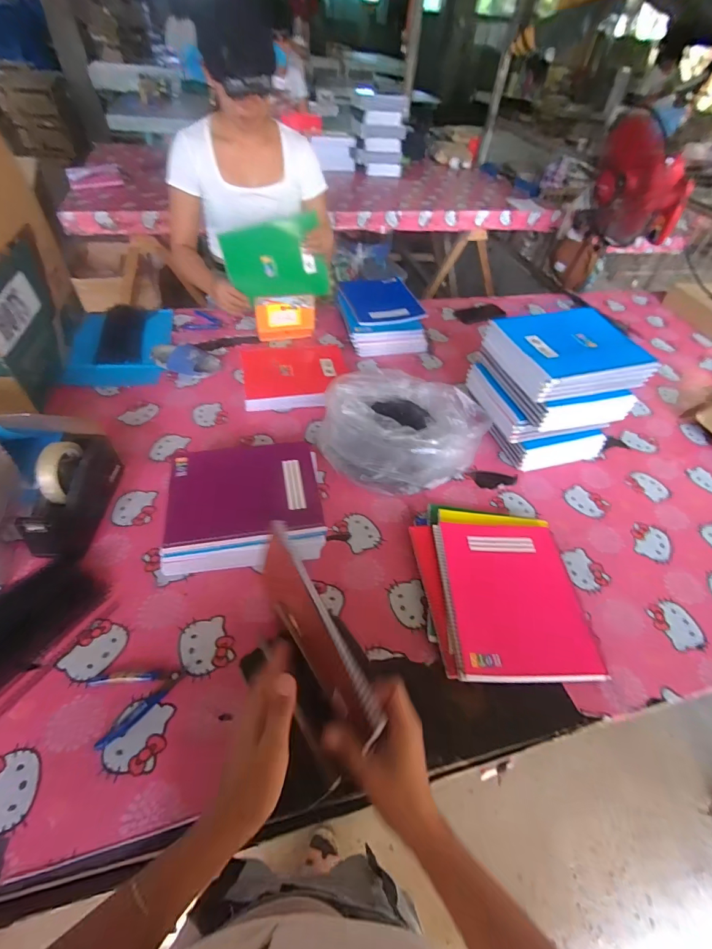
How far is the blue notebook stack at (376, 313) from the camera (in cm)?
119.2
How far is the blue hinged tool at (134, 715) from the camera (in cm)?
52.8
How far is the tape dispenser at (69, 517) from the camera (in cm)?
68.3
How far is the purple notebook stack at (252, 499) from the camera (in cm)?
71.8
